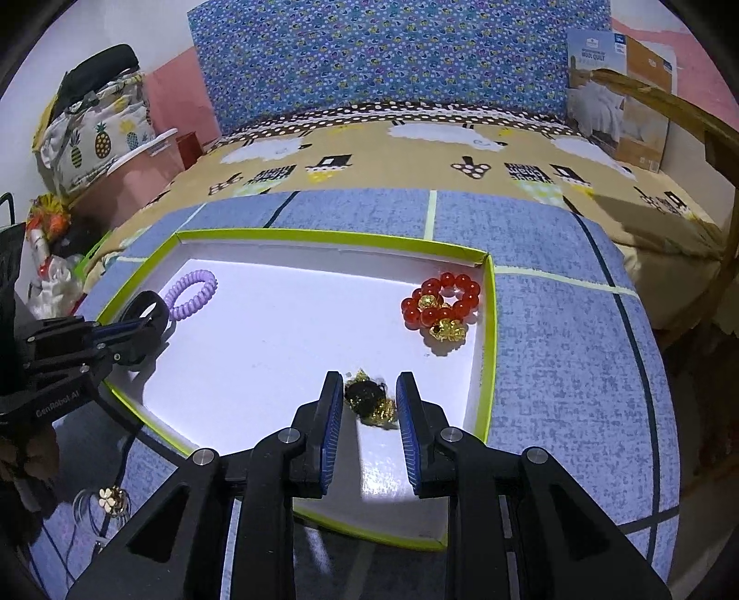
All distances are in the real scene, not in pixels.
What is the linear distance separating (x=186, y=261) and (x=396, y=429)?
0.254 meters

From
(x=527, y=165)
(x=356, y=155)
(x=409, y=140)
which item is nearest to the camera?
(x=527, y=165)

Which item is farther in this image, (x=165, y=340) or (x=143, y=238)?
(x=143, y=238)

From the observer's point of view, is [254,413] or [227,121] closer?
[254,413]

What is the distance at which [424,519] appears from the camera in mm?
94

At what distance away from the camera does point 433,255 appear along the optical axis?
167mm

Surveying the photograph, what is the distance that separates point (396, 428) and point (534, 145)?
874 mm

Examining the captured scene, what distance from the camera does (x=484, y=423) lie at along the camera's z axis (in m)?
0.093

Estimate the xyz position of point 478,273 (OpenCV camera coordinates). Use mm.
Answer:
(66, -22, 159)

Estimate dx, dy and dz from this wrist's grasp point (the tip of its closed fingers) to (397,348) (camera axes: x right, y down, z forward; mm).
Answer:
(16, -16, 25)

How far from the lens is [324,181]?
492 millimetres

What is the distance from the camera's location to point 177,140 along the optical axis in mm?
923

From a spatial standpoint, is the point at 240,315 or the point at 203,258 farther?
the point at 203,258

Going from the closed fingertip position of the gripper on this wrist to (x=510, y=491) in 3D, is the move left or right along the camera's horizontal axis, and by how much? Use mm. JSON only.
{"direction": "right", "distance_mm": 38}

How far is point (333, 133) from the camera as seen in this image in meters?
0.763

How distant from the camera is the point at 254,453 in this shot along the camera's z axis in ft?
0.217

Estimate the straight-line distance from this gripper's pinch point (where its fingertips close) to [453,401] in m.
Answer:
0.042

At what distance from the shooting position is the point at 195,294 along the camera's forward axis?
8.10 inches

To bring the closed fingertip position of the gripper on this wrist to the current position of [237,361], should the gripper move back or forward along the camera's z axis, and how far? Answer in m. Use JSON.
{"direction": "forward", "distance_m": 0.029}

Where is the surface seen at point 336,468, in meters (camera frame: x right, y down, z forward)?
(-0.014, 0.071, 0.114)

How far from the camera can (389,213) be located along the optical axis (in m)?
0.245

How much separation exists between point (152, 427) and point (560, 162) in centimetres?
84.7

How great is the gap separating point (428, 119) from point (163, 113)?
138.7 cm

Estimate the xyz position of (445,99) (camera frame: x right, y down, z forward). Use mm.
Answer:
(335, -898, 931)

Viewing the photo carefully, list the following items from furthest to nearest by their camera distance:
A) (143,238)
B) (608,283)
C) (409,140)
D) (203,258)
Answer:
(409,140), (143,238), (203,258), (608,283)

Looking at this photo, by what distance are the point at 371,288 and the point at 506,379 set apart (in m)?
0.101

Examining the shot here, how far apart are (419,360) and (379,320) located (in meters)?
0.036
